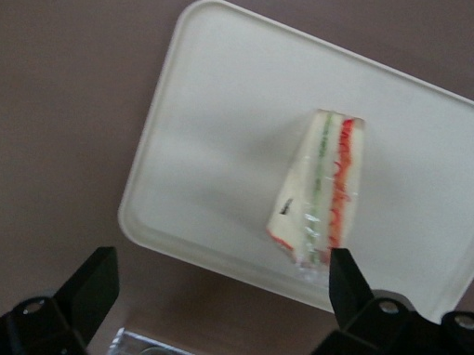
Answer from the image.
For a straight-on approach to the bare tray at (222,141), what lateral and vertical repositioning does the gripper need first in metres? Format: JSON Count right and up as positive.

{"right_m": -0.018, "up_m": 0.013}

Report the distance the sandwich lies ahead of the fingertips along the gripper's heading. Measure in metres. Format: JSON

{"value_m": 0.152}

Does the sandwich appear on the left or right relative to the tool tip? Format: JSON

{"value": "right"}

